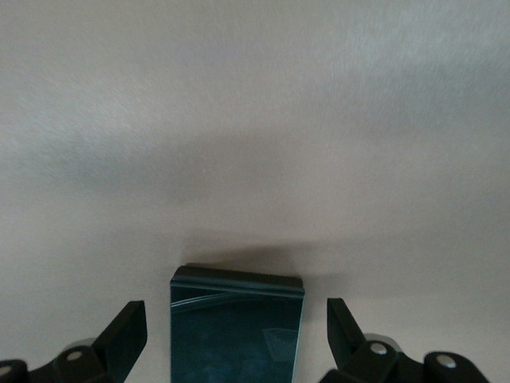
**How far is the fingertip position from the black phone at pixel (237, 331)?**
1.3 cm

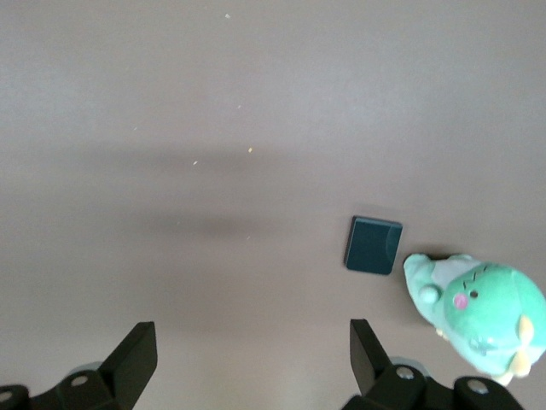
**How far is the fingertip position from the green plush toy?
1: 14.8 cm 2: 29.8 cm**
2

